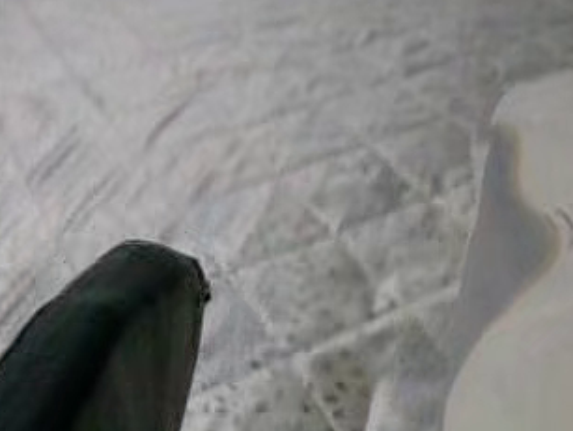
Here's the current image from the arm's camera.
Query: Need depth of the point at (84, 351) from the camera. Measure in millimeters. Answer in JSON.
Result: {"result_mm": 74}
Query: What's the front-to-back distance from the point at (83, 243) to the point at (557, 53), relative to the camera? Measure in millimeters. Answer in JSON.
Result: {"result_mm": 175}
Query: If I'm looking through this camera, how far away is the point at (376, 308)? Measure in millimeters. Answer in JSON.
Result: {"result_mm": 572}
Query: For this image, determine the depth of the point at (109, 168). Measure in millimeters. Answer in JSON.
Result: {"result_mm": 751}
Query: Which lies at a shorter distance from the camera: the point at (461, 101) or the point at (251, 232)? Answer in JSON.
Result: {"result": "point at (251, 232)"}
